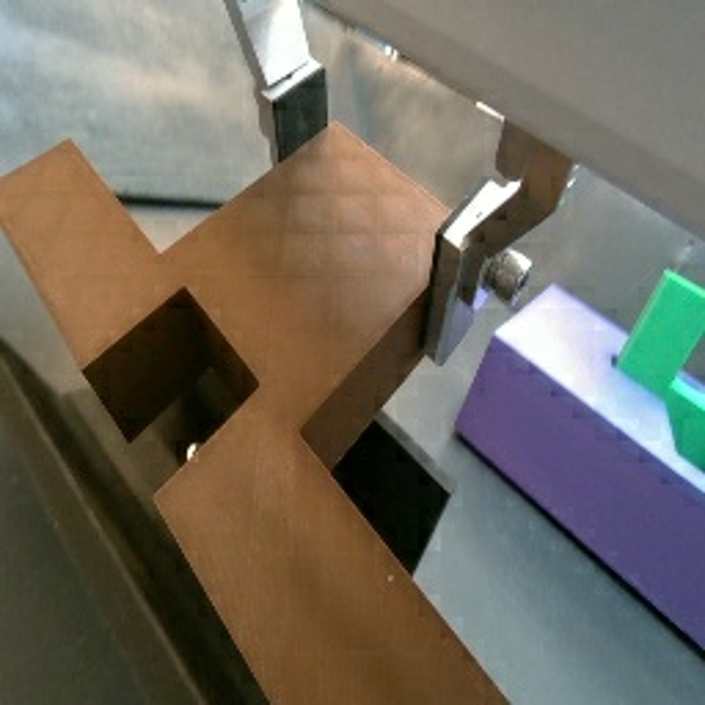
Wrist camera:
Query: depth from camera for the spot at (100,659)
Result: Its depth is about 10.8 centimetres.
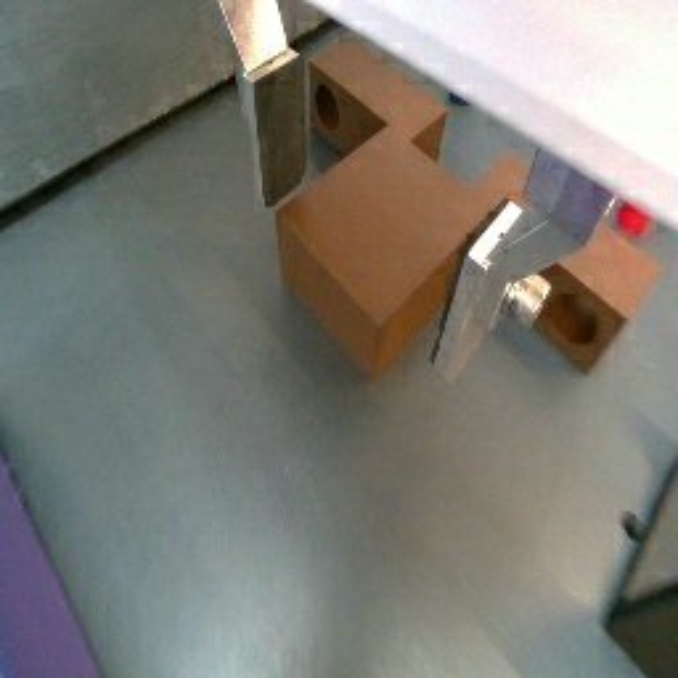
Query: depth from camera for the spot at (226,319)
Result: Its depth is about 18.5 centimetres.
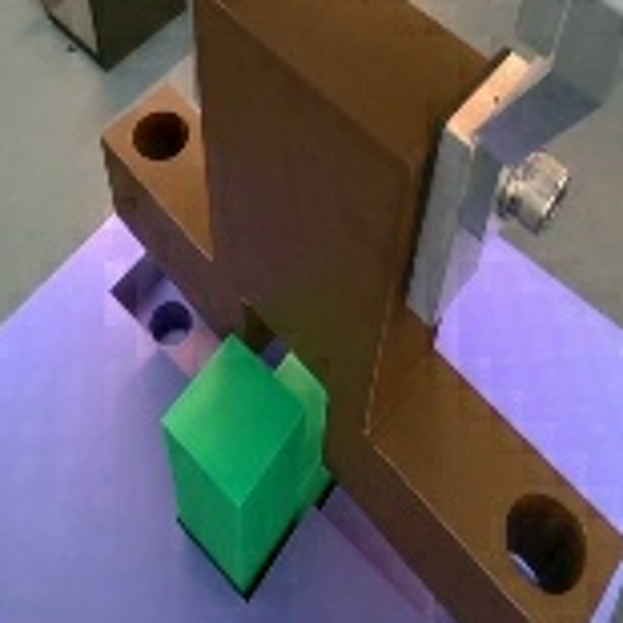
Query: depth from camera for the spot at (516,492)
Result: Its depth is about 16.9 centimetres.
